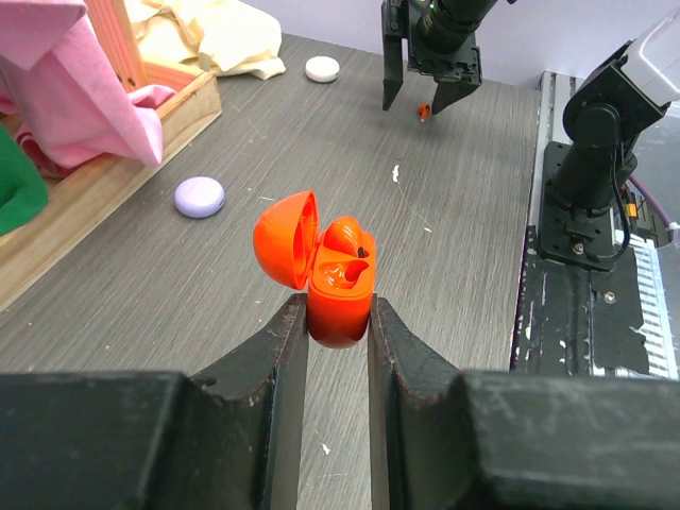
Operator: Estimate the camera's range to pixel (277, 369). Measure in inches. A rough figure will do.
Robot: 3
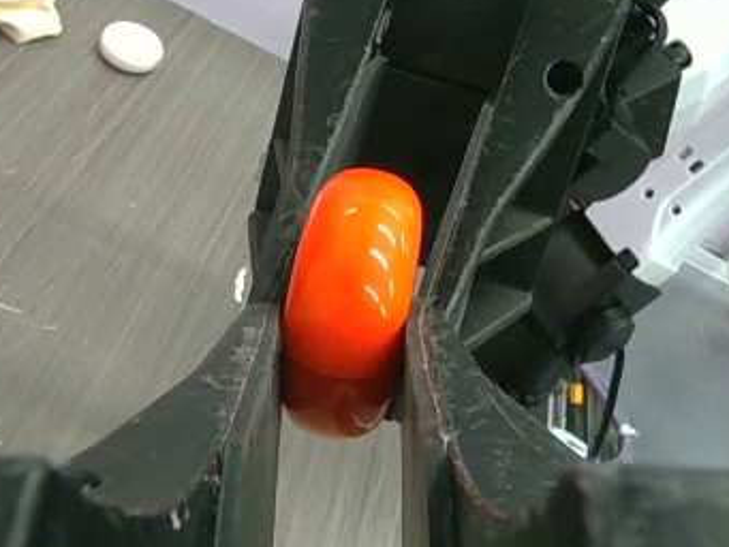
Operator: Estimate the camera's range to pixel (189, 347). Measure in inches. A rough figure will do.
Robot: 20
